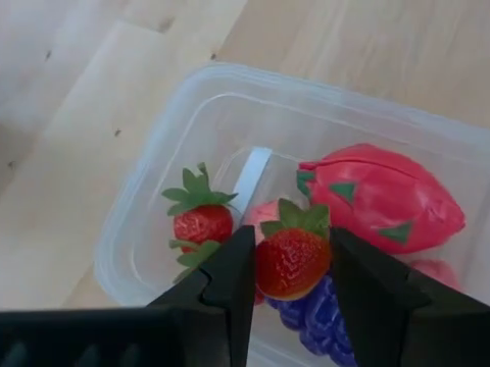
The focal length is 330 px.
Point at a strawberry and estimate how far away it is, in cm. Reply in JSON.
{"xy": [201, 218], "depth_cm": 16.5}
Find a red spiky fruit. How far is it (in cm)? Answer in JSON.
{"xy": [387, 199], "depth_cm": 13.5}
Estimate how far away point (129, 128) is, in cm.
22.4
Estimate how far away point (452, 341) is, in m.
0.048
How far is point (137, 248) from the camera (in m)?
0.198
